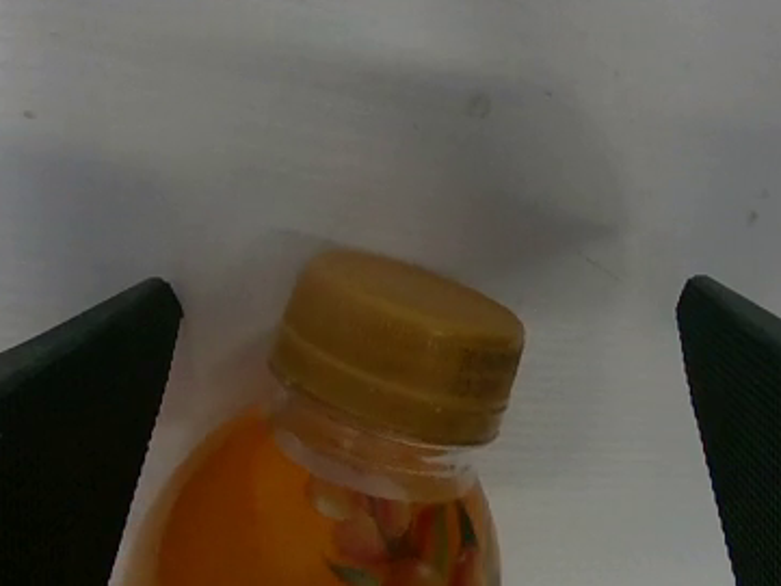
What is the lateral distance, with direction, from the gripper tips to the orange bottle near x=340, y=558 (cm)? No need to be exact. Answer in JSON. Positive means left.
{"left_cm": 1}
